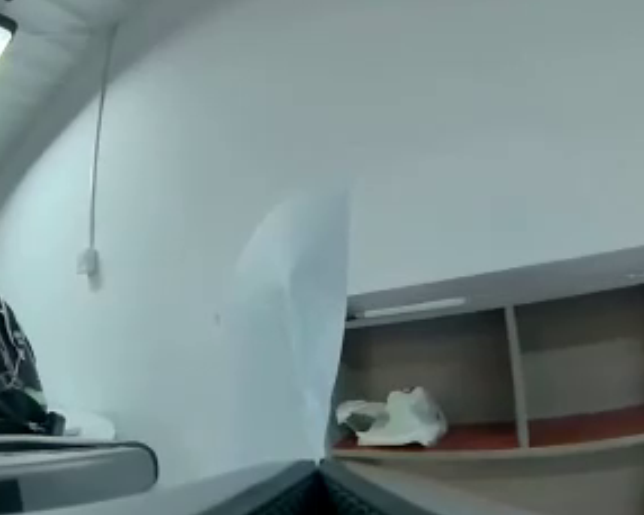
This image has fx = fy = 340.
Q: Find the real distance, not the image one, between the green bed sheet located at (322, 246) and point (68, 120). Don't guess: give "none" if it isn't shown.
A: none
Q: Is it point (341, 127) or point (471, 349) that's closer to the camera?
A: point (471, 349)
Q: Find the sheet. Give the pixel, then the depth in centimetres. Don't guess: give "none" if it isn't shown.
A: (298, 288), 13.7 centimetres
